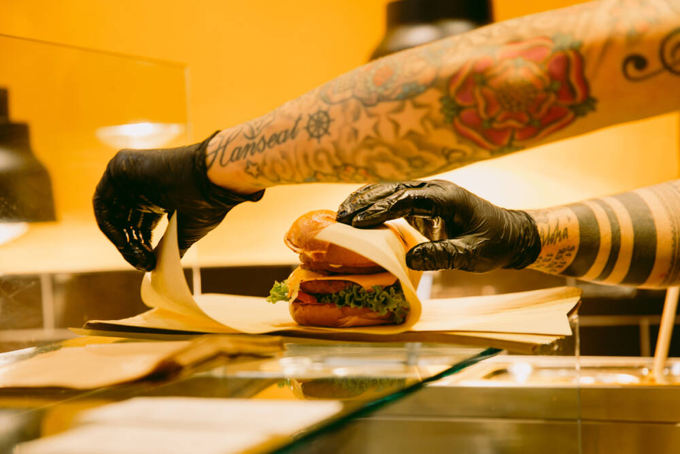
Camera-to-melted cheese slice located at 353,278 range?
79.1 cm

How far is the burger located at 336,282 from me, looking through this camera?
80.0 cm

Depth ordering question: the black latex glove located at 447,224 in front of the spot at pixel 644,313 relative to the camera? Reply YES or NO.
YES

